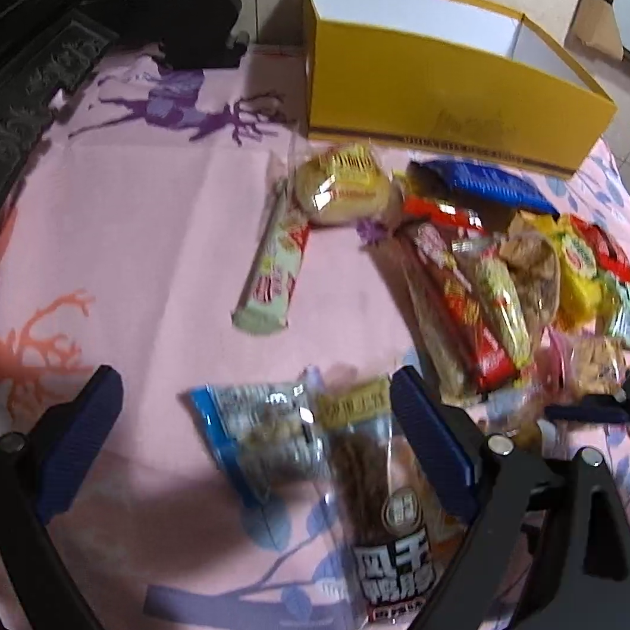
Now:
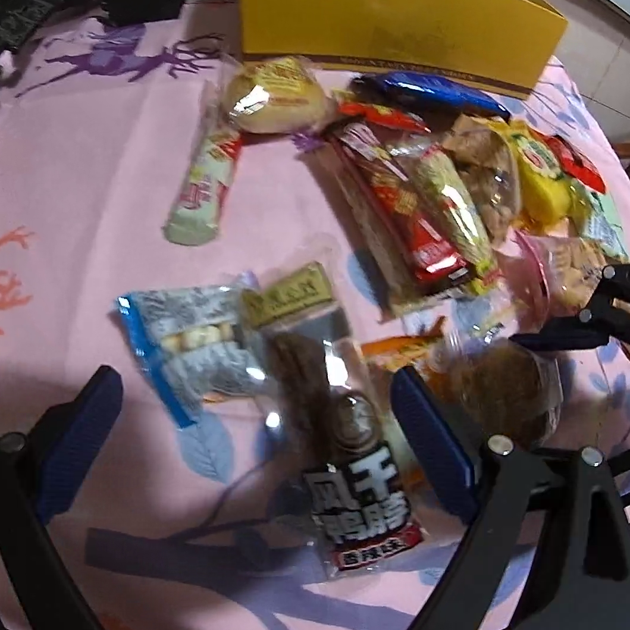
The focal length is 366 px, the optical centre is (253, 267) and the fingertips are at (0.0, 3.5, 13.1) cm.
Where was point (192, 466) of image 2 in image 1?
[254, 539]
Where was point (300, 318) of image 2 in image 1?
[367, 422]
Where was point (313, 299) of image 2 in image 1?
[381, 409]
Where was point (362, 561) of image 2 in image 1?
[391, 616]
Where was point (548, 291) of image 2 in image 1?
[564, 383]
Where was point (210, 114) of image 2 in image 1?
[277, 192]
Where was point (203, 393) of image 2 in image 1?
[271, 480]
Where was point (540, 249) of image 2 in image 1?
[565, 345]
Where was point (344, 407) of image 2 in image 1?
[397, 499]
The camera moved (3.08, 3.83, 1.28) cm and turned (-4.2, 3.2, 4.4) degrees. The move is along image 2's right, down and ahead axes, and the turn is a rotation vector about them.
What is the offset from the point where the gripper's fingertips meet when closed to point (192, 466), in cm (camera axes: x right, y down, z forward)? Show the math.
Same point in image 1: (254, 539)
Lens distortion: too large to triangulate
Depth by eye ≈ 15.6 cm
Right of the camera ≈ -3.0 cm
Down from the camera ≈ 9.6 cm
From the fingertips = (right, down, depth) − fingertips = (-3.0, 9.6, 15.6) − (0.0, 3.5, 13.1) = (-3.0, 6.1, 2.5) cm
Between the fingers? no
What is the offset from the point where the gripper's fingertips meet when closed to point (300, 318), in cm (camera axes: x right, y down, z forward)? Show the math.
Same point in image 1: (367, 422)
Lens distortion: too large to triangulate
Depth by eye ≈ 15.1 cm
Right of the camera = (x − centre x) × depth ÷ focal length = (300 − 253) × 15.1 ÷ 366 = 1.9 cm
Down from the camera = (y − centre y) × depth ÷ focal length = (318 − 267) × 15.1 ÷ 366 = 2.1 cm
From the fingertips = (right, down, depth) − fingertips = (1.9, 2.1, 15.1) − (0.0, 3.5, 13.1) = (1.9, -1.4, 2.0) cm
Between the fingers? no
